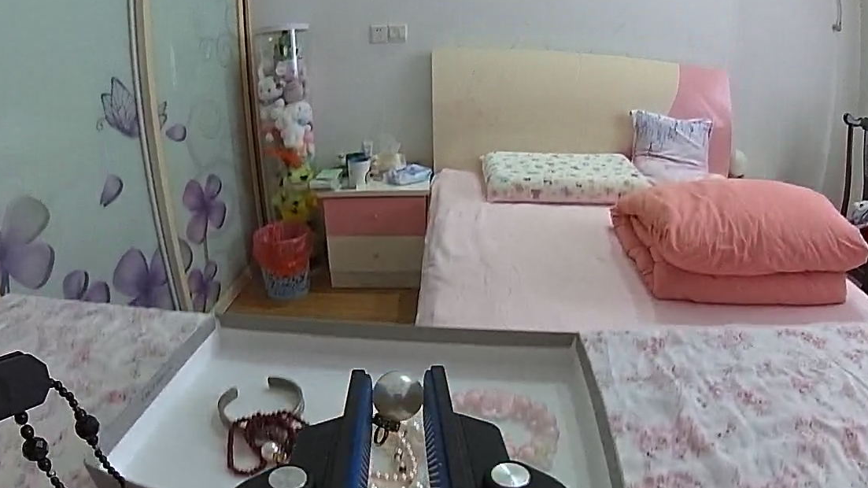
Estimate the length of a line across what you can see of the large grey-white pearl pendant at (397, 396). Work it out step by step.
Physical size ≈ 1.3 cm
Endpoints: (390, 420), (404, 373)
Size in the image = √((404 − 390)² + (420 − 373)²) = 49 px
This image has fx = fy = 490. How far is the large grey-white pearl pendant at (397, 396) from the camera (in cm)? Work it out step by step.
Distance from the camera = focal length × physical size / size in the image = 490 × 1.3 / 49 = 13.0 cm
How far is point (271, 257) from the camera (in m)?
2.003
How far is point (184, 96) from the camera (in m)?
1.637
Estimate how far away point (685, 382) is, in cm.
35.2
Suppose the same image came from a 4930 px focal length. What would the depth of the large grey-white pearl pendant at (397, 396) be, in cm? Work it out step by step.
Distance from the camera = focal length × physical size / size in the image = 4930 × 1.3 / 49 = 130.8 cm
